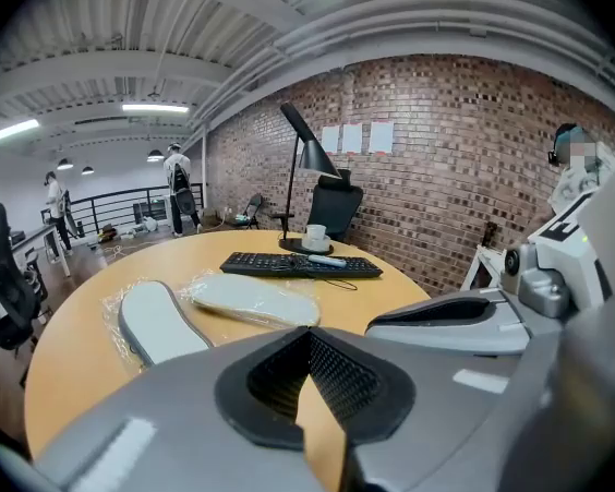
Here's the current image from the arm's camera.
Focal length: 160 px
- the red brick wall located at 448,157 depth estimate: 98.5 centimeters
